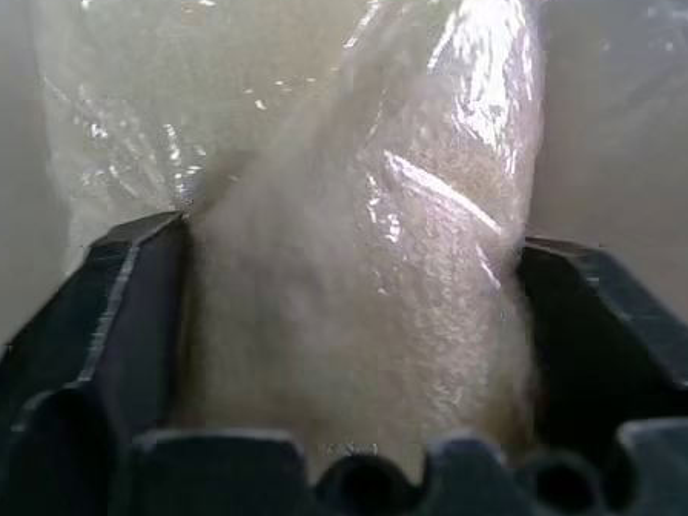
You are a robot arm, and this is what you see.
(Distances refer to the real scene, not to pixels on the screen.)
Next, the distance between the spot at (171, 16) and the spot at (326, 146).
3.7 cm
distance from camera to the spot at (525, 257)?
8.4 cm
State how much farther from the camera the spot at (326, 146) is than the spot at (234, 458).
2.6 cm
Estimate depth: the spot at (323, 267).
8.0 cm
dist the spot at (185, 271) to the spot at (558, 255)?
5.2 cm
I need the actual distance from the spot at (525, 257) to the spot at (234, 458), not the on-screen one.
4.8 cm
